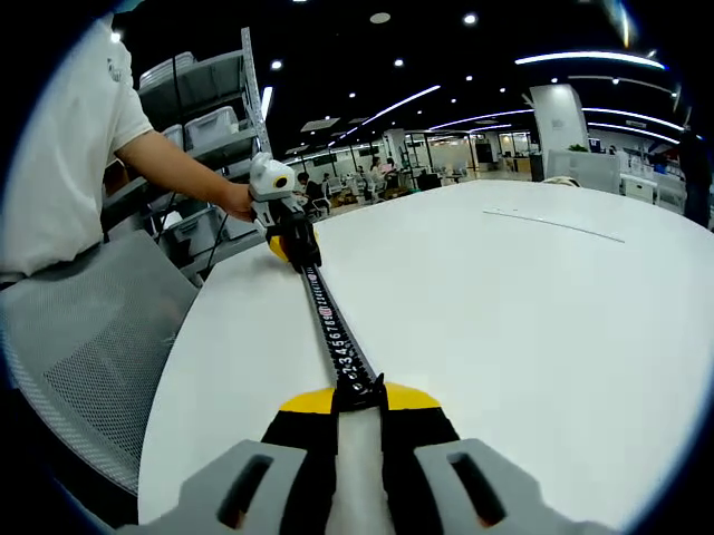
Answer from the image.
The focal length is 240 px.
Prompt: Judging from the image, how far is the surface at (x=190, y=352) from the distant case located at (x=296, y=241) in cm?
Response: 21.3

Prompt: Find the distance between the distant case located at (x=296, y=241) and the camera. [cm]
Response: 33.6

Prompt: Tell me the distance from the camera to the surface at (x=194, y=243). [cm]
Response: 112.1

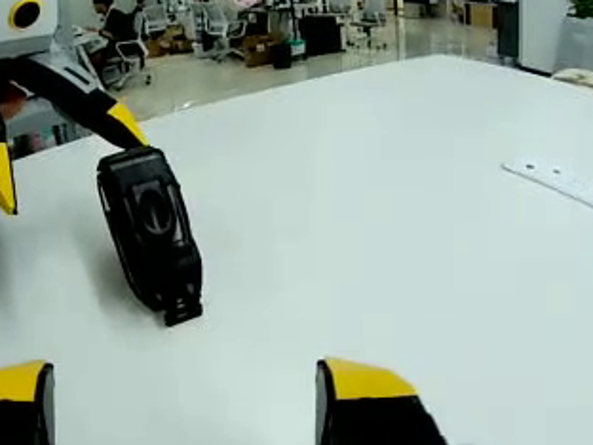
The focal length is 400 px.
Prompt: Judging from the image, how far is the surface at (x=478, y=329) from the surface at (x=225, y=61) in cm?
Response: 506.3

Prompt: Find the distance between the surface at (x=86, y=189) and the camera. [cm]
Response: 38.0

Prompt: Tell me the distance from the camera to the surface at (x=438, y=160). [cm]
Response: 41.4

